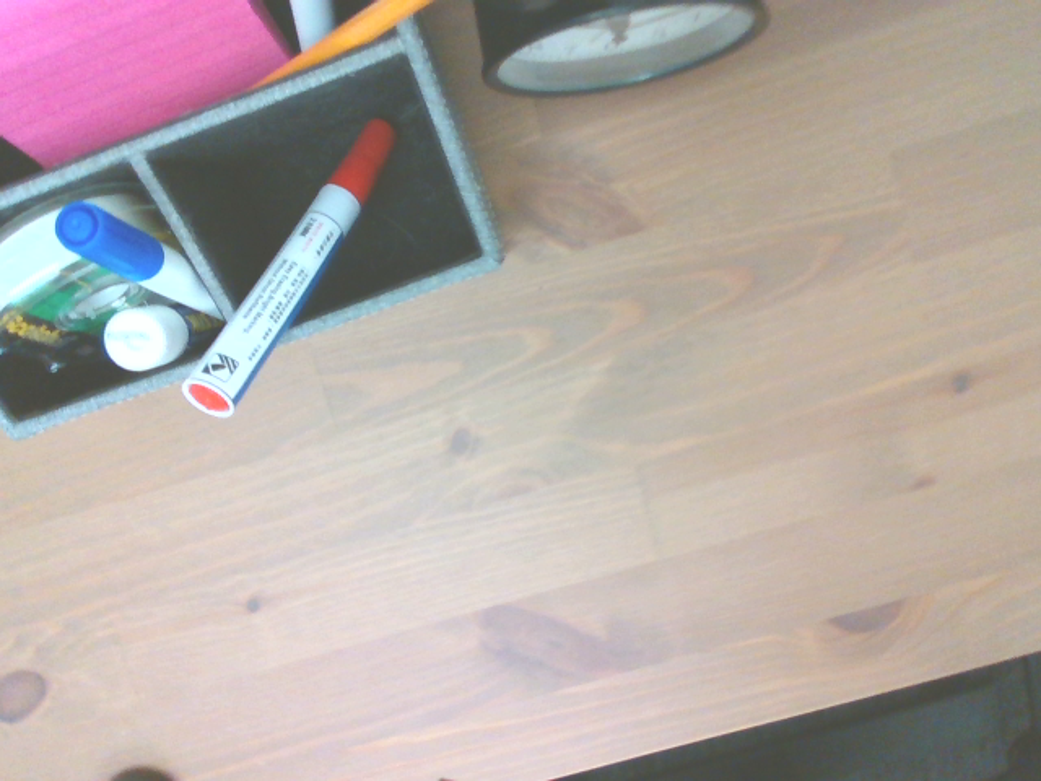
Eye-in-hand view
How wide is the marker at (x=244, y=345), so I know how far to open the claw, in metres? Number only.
0.014

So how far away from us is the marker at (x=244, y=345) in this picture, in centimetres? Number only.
28.9

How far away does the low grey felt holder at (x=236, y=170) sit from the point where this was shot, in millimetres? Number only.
376

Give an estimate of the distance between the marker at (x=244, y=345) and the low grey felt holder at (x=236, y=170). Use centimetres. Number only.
11.6

